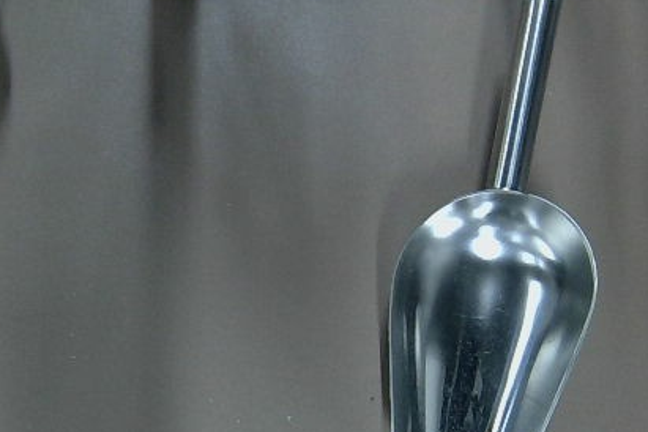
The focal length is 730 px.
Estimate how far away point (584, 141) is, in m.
0.389
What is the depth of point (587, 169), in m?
0.388
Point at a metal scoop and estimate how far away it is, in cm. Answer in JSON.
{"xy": [495, 281], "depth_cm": 35.6}
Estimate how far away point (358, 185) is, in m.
0.392
